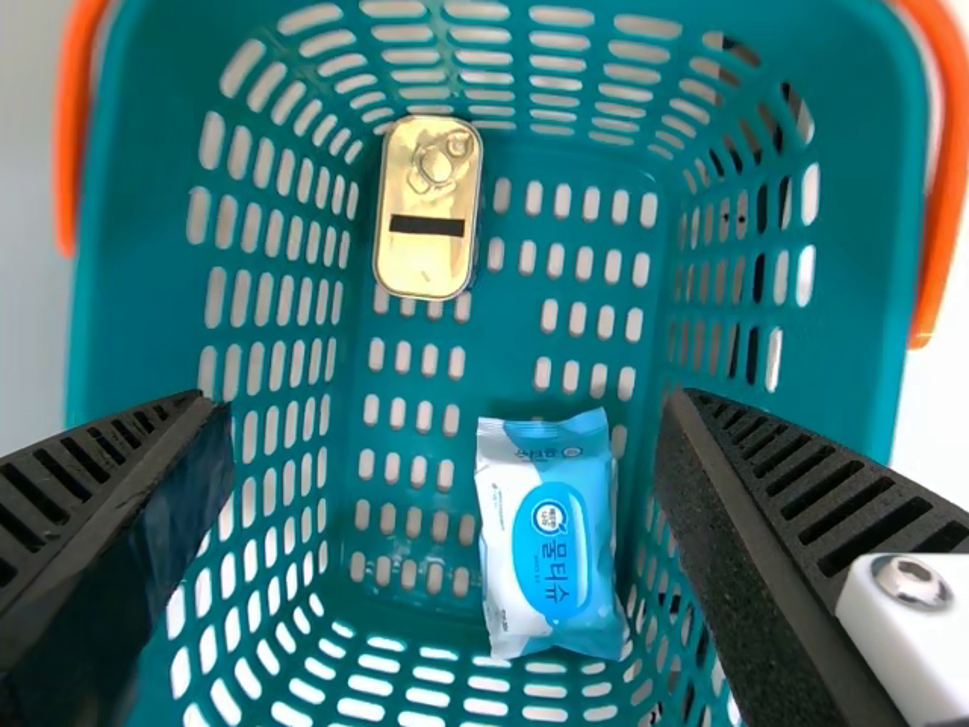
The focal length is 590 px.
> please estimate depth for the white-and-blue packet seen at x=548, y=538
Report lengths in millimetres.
334mm
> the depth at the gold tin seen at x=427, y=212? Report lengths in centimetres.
33.2cm
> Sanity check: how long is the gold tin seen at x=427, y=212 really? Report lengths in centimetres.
10.2cm
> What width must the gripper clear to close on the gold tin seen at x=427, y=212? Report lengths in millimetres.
58mm
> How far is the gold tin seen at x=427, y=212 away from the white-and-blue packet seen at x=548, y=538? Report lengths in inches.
7.7in
